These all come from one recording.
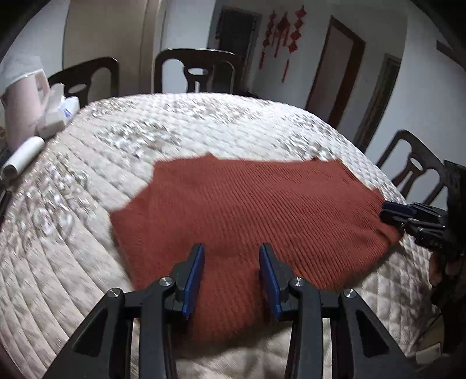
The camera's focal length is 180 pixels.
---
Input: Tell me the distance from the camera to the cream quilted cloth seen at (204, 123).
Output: around 34.5cm
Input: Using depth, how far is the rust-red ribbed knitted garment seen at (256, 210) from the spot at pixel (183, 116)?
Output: around 30.6cm
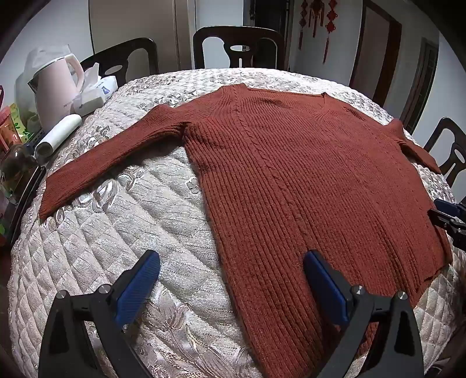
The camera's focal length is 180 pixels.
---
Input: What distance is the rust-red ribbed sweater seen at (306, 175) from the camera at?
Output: around 15.4cm
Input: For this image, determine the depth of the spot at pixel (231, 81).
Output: around 35.8cm
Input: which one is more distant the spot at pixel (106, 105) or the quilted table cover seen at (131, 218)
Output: the spot at pixel (106, 105)
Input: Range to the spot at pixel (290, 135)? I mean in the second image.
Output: around 19.6cm
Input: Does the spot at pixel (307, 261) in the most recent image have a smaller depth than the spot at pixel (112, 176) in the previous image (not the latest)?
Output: yep
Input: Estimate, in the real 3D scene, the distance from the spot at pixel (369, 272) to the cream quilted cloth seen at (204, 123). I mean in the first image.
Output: around 38.3cm
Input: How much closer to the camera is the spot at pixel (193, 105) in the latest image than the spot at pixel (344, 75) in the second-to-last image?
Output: 172.3cm
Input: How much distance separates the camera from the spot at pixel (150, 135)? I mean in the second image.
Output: around 16.8cm
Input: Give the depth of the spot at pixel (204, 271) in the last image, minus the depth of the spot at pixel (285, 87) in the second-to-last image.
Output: -210.3cm
